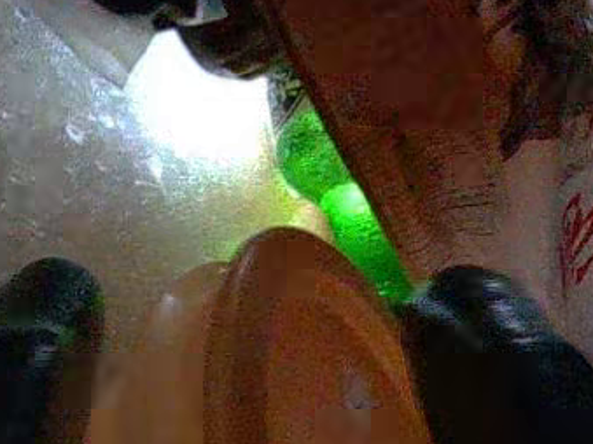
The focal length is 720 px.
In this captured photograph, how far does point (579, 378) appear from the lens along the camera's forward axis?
7.4cm

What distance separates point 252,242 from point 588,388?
3.46 inches

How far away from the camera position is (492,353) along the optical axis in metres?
0.081

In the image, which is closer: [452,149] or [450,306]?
[450,306]

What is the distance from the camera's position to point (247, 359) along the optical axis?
11.4 centimetres

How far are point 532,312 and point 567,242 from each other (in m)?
0.157

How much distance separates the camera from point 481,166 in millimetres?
208

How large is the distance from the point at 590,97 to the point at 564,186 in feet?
0.086

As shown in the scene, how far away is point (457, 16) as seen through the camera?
7.60 inches

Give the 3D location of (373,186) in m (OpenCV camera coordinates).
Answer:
(0.022, -0.010, 0.216)

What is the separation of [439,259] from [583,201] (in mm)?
54

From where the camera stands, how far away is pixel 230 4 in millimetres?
206

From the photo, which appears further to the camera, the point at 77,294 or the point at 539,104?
the point at 539,104

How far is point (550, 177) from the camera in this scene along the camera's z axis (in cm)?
21.2

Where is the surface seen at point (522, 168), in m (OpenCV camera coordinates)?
(0.062, -0.015, 0.207)

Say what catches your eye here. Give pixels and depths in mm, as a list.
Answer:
- brown packet [467,112]: 203 mm

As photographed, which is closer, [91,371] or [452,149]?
[91,371]

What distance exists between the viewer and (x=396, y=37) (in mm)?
196
